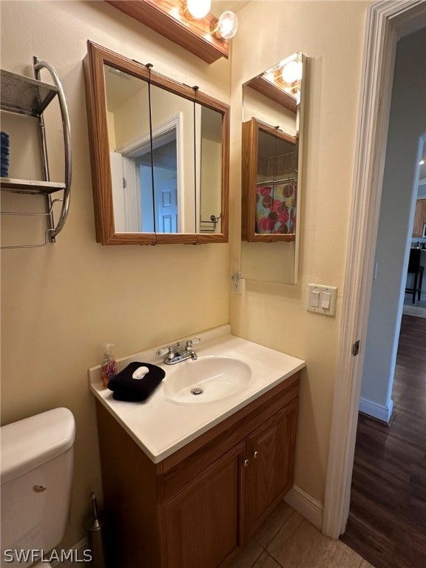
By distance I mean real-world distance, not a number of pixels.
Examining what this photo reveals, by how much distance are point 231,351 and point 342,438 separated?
2.06 feet

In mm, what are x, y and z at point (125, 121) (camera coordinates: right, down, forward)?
(-335, -621, 1019)

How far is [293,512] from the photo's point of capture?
1409 mm

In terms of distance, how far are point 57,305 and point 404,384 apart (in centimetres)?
292

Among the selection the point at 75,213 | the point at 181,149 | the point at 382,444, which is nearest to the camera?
the point at 75,213

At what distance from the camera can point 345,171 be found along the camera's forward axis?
106 centimetres

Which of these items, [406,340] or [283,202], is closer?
[283,202]

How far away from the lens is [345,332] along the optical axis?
1.12 metres

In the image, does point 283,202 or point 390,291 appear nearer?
point 283,202

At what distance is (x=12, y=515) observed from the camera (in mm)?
775

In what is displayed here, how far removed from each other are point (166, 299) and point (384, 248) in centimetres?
169

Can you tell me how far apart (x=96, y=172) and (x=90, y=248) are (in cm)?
28

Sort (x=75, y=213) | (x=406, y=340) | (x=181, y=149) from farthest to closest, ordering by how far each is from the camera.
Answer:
(x=406, y=340) > (x=181, y=149) > (x=75, y=213)

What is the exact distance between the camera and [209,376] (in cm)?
132

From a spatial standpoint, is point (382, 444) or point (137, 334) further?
point (382, 444)

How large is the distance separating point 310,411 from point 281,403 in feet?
0.68

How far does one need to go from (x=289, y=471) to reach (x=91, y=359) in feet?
3.71

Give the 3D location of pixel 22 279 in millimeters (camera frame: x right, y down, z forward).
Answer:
(-646, -14, 904)

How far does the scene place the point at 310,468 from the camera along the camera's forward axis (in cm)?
134

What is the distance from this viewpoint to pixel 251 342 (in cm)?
152

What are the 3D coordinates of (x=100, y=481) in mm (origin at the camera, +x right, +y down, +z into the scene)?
(-499, 876, 1179)

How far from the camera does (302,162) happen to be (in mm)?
1185

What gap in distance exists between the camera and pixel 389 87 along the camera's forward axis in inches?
39.5
